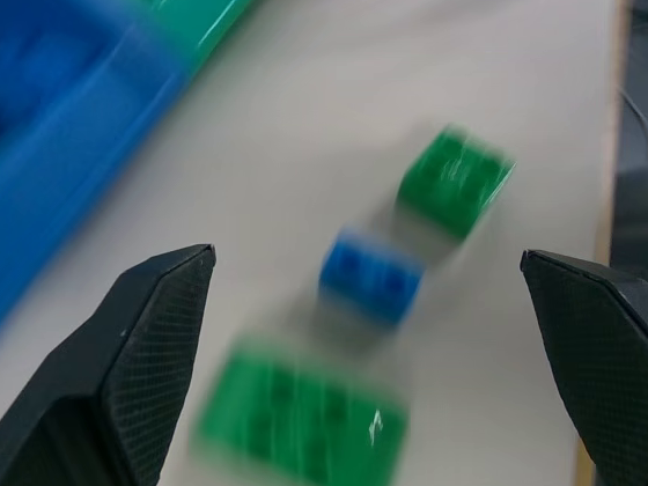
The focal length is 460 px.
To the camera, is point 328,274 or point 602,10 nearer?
point 328,274

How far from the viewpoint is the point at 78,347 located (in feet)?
0.21

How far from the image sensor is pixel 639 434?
65 millimetres

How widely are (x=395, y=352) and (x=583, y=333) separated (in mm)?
82

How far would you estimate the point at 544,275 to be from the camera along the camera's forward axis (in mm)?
94

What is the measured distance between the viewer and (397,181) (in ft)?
0.61

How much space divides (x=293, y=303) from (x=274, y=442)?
4.7 centimetres

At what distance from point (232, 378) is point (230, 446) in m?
0.02

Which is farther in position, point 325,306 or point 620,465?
point 325,306

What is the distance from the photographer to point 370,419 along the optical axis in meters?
0.13

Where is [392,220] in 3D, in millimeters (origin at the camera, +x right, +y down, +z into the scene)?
(27, -9, 178)

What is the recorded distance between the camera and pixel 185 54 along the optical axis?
18.4 centimetres

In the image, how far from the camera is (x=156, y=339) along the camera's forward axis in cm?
7.2

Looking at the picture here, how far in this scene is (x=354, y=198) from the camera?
18.3cm

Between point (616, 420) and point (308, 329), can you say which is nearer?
point (616, 420)

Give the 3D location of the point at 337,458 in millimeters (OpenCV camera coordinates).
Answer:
(4, 61, 129)

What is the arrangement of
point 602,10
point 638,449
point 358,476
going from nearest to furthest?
point 638,449 < point 358,476 < point 602,10

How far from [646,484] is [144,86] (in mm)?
182

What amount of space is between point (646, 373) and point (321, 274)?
0.363 ft

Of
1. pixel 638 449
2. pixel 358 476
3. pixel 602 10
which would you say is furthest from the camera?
pixel 602 10

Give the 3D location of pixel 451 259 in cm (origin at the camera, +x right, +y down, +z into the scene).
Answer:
(4.8, 0.6, 17.2)

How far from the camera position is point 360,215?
0.18m

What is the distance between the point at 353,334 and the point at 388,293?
1.9 cm
